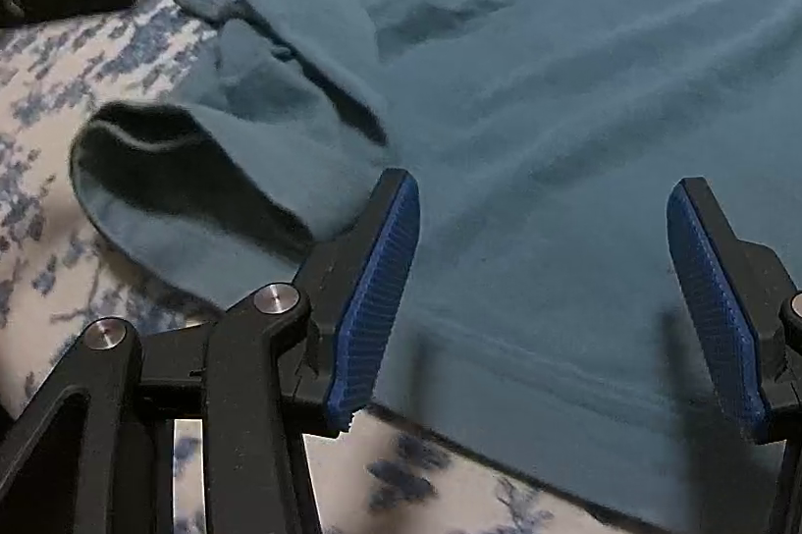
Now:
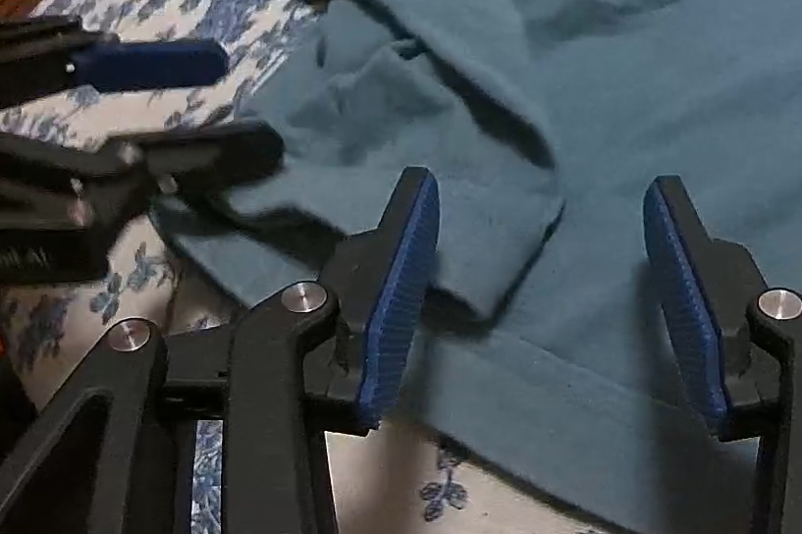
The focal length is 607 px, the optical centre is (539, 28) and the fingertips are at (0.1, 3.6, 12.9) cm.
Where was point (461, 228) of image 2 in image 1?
[319, 197]
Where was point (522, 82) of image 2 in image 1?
[369, 77]
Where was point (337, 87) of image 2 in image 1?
[227, 86]
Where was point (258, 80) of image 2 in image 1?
[170, 90]
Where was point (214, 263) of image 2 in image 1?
[131, 241]
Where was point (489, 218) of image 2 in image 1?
[333, 181]
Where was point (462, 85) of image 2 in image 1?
[324, 82]
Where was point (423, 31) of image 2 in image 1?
[295, 41]
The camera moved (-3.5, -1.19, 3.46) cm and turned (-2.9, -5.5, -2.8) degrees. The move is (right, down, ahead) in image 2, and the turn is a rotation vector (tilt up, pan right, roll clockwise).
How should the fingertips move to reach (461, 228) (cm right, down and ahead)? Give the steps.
Match in image 1: (319, 197)
Lens distortion: too large to triangulate
Depth ~ 14.1 cm
Right of the camera ~ -1.9 cm
Down from the camera ~ 4.9 cm
Offset = (right, down, depth) - fingertips = (-1.9, 4.9, 14.1) - (0.1, 3.6, 12.9) = (-2.0, 1.3, 1.2) cm
Is that point where the fingertips would close? maybe
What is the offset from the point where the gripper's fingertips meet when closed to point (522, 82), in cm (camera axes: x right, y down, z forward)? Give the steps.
Match in image 1: (369, 77)
Lens distortion: small
Without the rotation = (369, 77) rotated by (2.9, 5.5, 2.8) degrees = (429, 39)
Shift in x = 429 - 522 = -93 px
Pixels from centre = 429 - 539 = -110 px
Depth = (focal length * move right - pixels from centre * move ahead) / shift = (607 * (-3.5) - (-110) * 3.46) / (-93) = (-2124.5 - (-380.6)) / (-93) = -1743.9 / (-93) = 18.8 cm
Right of the camera = (x - centre x) * depth / focal length = (522 - 539) * 18.8 / 607 = -0.5 cm
Down from the camera = (y - centre y) * depth / focal length = (82 - 28) * 18.8 / 607 = 1.7 cm
Offset = (right, down, depth) - fingertips = (-0.5, 1.7, 18.8) - (0.1, 3.6, 12.9) = (-0.6, -1.9, 5.9) cm
Is that point where the fingertips would close? no
